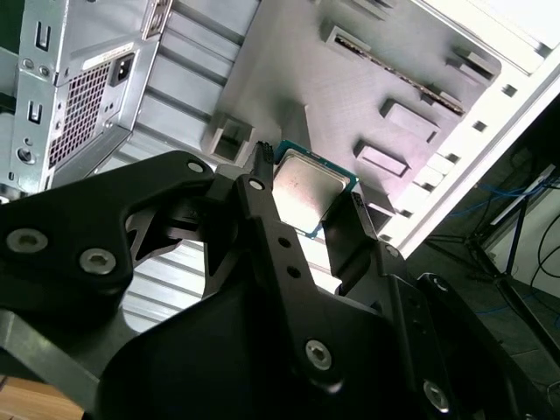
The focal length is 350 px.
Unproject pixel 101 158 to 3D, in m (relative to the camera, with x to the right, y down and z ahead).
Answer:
(-0.148, -0.041, 0.287)

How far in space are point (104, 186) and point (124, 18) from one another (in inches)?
6.69

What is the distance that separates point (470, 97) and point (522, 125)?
73mm

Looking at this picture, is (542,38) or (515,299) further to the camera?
(515,299)

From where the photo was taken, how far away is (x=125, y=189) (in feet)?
0.280

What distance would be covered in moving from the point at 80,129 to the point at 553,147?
1.338 metres

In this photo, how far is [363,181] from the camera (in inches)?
14.78

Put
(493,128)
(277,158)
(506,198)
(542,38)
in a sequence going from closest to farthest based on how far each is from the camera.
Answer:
(277,158)
(542,38)
(493,128)
(506,198)

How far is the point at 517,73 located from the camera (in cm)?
31.9

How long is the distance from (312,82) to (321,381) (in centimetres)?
29.9

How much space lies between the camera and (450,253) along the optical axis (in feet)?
4.730

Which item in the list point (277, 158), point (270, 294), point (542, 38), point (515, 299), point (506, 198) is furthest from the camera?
point (506, 198)

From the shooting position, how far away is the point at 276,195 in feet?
0.485

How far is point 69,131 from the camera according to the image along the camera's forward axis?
236 mm

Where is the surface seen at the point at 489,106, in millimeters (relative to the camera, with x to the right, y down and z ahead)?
(206, -100, 336)

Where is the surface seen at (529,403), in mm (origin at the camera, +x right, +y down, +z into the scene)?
(59, 46, 80)

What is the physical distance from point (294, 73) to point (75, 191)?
0.892 feet

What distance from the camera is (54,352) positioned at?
59 mm

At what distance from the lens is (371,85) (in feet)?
1.049

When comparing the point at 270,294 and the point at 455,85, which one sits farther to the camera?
the point at 455,85

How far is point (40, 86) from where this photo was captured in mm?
160

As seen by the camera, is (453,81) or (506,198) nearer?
(453,81)

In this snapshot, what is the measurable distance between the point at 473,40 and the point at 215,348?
0.345m
